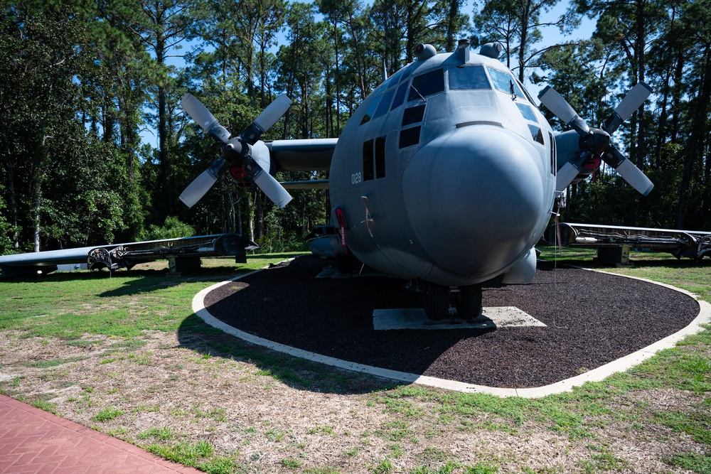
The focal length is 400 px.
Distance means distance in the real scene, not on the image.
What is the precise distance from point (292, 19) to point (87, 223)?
23836 millimetres

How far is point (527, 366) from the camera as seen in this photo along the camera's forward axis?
532 centimetres

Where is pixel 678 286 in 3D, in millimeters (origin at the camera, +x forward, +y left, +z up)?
(10773, -8804, -1356)

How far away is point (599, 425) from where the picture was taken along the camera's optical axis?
3729 millimetres

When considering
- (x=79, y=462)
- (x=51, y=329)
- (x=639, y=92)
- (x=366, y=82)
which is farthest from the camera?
(x=366, y=82)

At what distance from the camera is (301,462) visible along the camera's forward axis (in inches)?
129

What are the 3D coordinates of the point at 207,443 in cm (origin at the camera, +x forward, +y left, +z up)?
(362, 136, -189)

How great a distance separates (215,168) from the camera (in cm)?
1280

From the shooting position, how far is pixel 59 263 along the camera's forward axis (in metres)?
15.4

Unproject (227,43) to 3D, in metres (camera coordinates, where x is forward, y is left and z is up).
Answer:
(35.06, 11.38, 17.15)

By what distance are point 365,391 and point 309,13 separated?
3817cm

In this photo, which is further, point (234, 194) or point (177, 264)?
point (234, 194)

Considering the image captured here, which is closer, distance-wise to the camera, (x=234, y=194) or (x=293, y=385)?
(x=293, y=385)

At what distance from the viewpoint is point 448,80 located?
6.15 metres

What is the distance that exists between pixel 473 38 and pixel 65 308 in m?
33.6

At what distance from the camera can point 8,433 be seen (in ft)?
12.9

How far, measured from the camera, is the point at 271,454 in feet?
11.2

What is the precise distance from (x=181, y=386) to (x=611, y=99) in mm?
46077

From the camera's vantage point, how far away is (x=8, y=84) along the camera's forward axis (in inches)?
821

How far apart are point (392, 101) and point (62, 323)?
8180 millimetres

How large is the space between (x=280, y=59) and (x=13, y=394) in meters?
38.3

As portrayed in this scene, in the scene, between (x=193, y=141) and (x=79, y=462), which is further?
(x=193, y=141)

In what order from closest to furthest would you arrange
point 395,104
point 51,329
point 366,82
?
point 395,104
point 51,329
point 366,82
